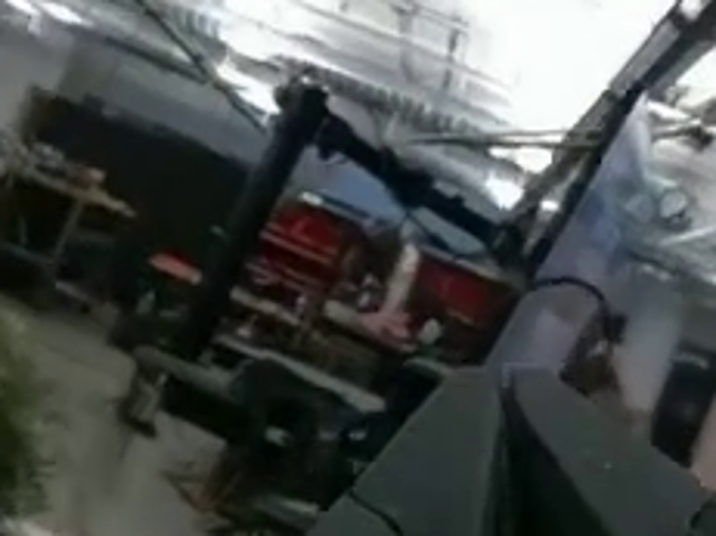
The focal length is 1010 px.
Give an estimate of the distance between the surface at 556,456 and the surface at 395,63. About 16.0 feet apart.
Find the difference in distance from the camera, the surface at 351,302 versus the surface at 556,456. It's 12.8 feet farther away.
Which is farther away in this picture, the surface at 643,17 or the surface at 395,63? The surface at 395,63 is further away.
Range to the surface at 323,26? Its depth is about 15.7 feet.
